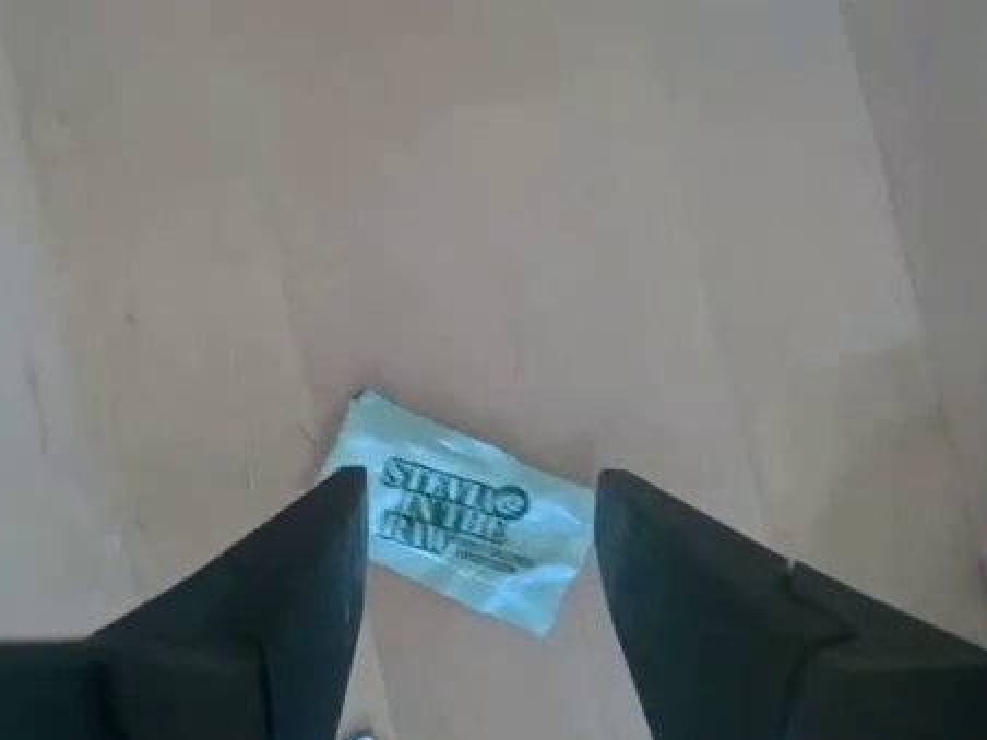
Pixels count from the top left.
Operator: How broad is the Stevia sachet, in m?
Robot: 0.034 m
Operator: How far away from the viewer does the Stevia sachet sit, in m?
Robot: 0.155 m
Operator: How long is the Stevia sachet, measured along its longest visible side, in m?
Robot: 0.061 m
Operator: Determine the distance from the Stevia sachet near (x=457, y=511) to the table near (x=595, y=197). (Unit: m)
Robot: 0.077 m
Operator: How far does the table lie from the point of view of this shot, in m?
Robot: 0.159 m
